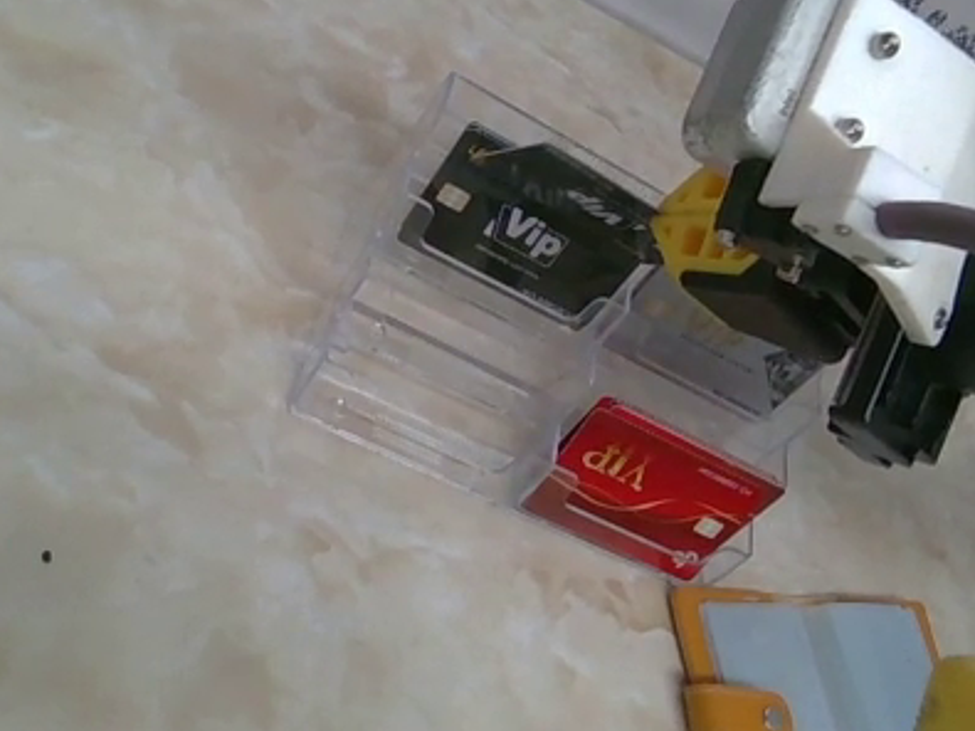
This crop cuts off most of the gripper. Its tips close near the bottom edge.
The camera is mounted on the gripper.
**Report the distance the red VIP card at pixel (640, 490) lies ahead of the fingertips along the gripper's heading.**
0.256 m

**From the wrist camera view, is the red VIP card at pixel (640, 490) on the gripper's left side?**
No

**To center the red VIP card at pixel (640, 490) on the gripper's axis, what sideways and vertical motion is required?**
0.082 m right, 0.151 m down

